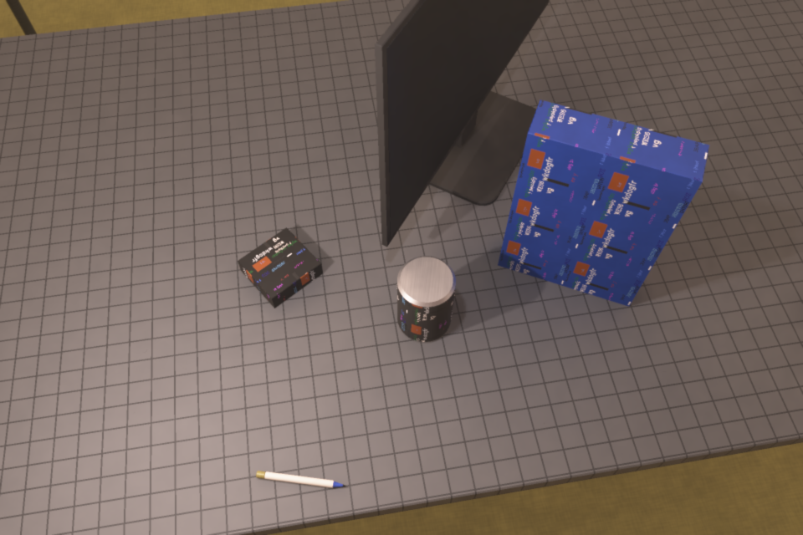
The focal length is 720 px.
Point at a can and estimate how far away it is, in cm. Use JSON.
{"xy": [425, 298], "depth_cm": 88.5}
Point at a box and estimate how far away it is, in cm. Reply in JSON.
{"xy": [280, 267], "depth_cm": 100.1}
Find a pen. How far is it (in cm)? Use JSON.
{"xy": [298, 479], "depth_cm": 87.2}
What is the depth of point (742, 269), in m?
1.04
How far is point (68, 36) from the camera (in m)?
1.28
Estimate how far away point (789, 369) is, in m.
0.96
